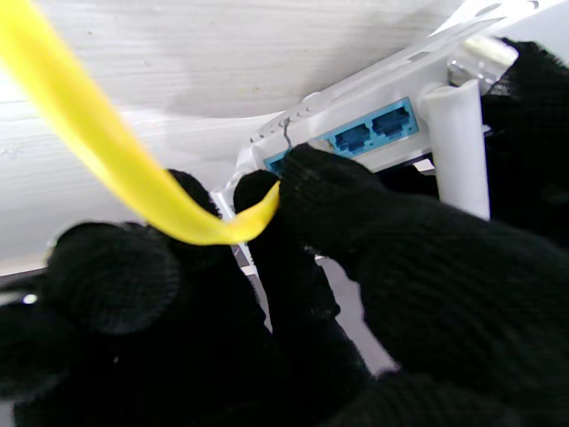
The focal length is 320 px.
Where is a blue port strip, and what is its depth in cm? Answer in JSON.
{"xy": [391, 126], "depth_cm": 11.4}
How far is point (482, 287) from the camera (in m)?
0.053
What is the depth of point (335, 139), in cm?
12.4
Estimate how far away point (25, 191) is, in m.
0.224
